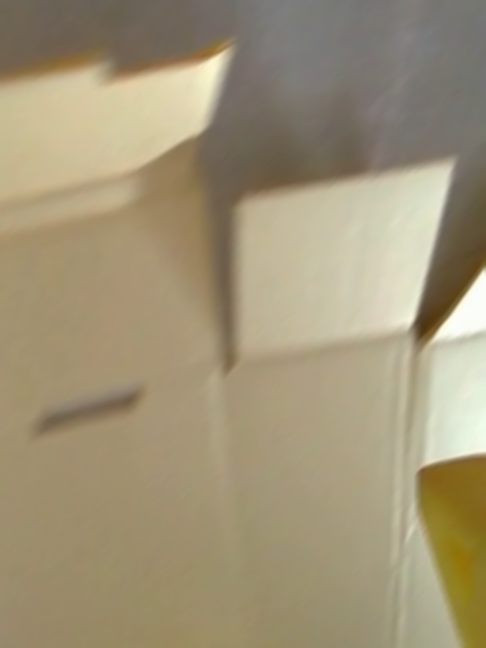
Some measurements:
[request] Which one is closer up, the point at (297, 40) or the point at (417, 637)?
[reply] the point at (297, 40)
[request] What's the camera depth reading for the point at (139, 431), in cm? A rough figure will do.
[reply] 16 cm
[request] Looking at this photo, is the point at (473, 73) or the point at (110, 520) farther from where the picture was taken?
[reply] the point at (110, 520)
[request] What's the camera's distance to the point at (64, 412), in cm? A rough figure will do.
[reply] 15 cm
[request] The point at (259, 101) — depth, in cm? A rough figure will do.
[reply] 13 cm
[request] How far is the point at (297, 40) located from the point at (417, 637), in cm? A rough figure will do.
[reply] 18 cm
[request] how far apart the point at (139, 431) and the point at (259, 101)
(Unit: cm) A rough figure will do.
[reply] 7 cm
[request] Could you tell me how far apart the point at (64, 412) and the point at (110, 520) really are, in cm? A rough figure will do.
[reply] 3 cm
